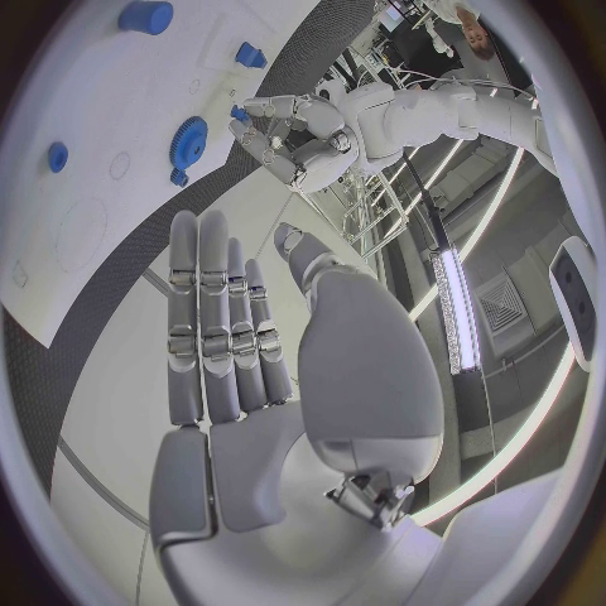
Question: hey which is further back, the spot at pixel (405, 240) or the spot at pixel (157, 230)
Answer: spot at pixel (405, 240)

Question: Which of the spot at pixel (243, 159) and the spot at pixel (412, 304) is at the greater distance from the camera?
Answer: spot at pixel (412, 304)

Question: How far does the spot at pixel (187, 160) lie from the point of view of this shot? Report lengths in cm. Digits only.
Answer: 16.6

